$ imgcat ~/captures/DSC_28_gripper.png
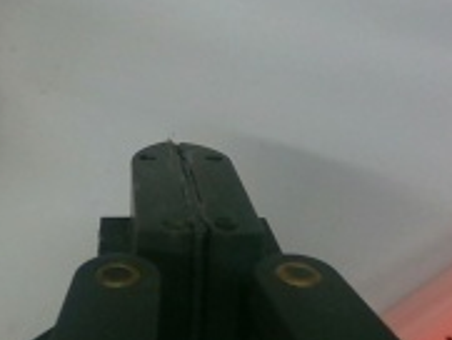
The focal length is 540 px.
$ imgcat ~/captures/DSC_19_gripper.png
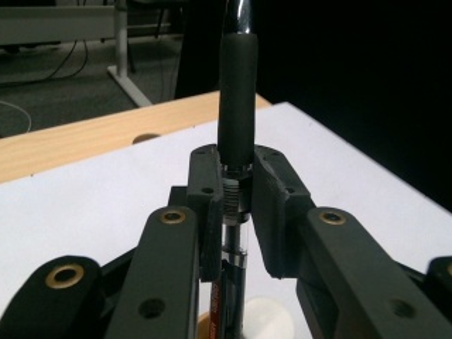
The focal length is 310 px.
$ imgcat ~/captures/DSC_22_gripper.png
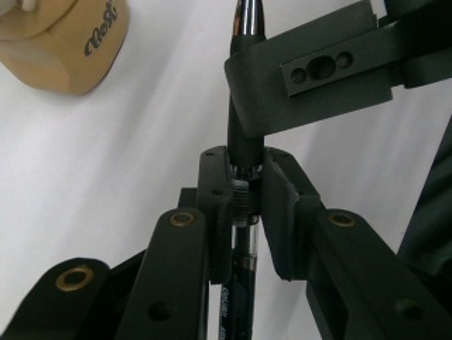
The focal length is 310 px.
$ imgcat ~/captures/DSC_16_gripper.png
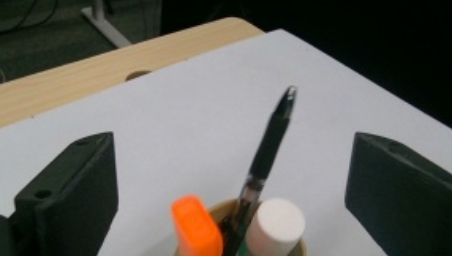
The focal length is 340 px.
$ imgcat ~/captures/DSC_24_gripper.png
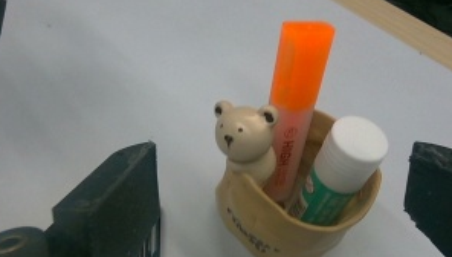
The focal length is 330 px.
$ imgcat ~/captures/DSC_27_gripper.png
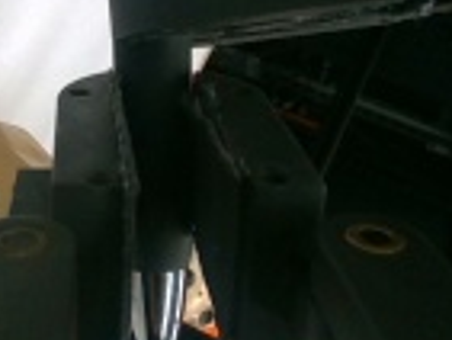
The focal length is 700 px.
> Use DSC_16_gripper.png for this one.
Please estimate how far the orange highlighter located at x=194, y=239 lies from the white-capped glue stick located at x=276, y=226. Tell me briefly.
My estimate is 47 millimeters.
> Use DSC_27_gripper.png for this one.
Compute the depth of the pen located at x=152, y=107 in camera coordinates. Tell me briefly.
About 84 millimeters from the camera.
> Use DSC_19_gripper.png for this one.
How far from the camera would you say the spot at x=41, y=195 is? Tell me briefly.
Roughly 284 millimeters from the viewpoint.
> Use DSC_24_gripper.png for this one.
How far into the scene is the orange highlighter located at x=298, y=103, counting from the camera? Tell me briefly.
The depth is 161 millimeters.
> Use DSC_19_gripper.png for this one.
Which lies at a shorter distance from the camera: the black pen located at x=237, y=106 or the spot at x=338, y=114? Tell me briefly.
The closer one is the black pen located at x=237, y=106.
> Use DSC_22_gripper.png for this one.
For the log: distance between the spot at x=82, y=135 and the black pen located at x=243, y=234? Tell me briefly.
I get 139 millimeters.
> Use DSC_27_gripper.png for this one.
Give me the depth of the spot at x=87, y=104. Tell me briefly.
The spot at x=87, y=104 sits about 86 millimeters away.
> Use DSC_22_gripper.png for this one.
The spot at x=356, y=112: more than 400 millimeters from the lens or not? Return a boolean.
false
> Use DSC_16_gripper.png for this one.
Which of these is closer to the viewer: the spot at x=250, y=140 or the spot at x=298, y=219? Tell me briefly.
That would be the spot at x=298, y=219.
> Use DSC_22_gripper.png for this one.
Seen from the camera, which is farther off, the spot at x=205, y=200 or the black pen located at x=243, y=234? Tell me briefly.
The black pen located at x=243, y=234 is farther.
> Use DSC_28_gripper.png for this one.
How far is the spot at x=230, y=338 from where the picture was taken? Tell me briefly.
It's 79 millimeters away.
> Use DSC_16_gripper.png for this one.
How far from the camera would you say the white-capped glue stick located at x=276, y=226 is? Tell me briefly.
Roughly 170 millimeters.
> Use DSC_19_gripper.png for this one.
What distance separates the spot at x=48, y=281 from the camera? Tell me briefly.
It's about 58 millimeters away.
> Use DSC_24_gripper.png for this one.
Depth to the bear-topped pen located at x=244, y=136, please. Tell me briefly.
I'd estimate 143 millimeters.
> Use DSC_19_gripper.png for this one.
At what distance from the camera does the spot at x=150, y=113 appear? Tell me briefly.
456 millimeters or so.
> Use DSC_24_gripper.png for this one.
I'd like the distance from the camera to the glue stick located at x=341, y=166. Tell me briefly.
Around 136 millimeters.
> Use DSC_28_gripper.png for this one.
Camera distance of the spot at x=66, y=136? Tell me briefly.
144 millimeters from the camera.
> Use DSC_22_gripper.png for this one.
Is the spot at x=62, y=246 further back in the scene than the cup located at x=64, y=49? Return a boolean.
true
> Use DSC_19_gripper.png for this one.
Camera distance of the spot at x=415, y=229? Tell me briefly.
The spot at x=415, y=229 sits about 359 millimeters away.
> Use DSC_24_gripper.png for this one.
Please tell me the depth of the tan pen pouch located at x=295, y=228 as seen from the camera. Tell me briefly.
Around 148 millimeters.
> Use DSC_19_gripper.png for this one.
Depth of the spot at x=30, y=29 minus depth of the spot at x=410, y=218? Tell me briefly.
The spot at x=30, y=29 sits 925 millimeters further back.
